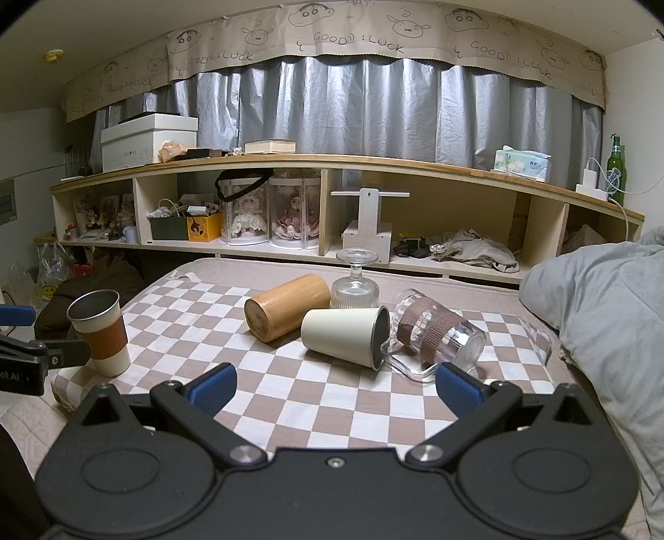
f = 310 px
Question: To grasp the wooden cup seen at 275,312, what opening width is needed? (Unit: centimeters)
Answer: 6.7 centimeters

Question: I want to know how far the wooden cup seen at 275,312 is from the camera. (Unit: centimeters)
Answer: 42.3 centimeters

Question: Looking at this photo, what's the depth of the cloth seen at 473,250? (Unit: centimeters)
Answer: 86.5 centimeters

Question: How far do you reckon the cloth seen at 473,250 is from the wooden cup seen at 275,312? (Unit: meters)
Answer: 0.678 meters

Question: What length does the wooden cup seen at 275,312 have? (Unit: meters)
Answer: 0.136 meters

